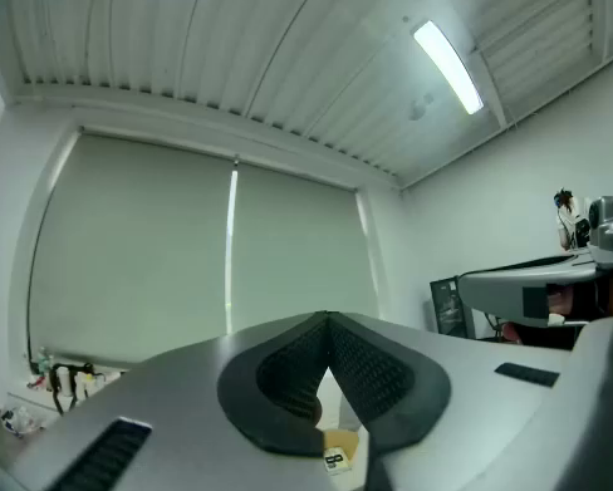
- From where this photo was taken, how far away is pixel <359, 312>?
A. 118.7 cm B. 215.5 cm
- B
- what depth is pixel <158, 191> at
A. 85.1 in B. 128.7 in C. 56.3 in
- C
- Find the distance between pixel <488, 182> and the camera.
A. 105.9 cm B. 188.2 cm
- B
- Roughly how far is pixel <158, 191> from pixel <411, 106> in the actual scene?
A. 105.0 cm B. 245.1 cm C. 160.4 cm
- B
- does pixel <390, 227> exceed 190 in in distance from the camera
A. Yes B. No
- B
